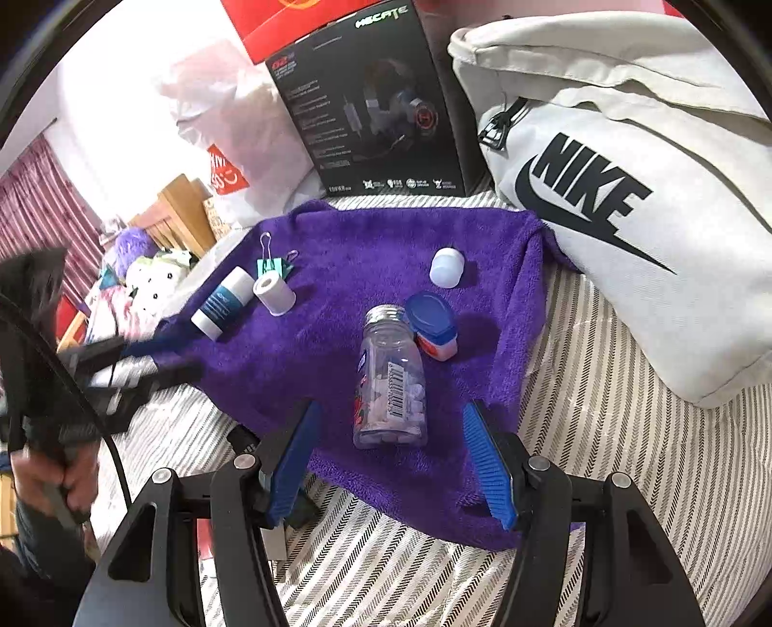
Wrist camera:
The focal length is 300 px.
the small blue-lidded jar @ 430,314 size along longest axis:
1.6 inches
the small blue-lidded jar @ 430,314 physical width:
0.9 inches
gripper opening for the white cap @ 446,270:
0.9 inches
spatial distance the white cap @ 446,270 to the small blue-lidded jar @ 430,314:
2.2 inches
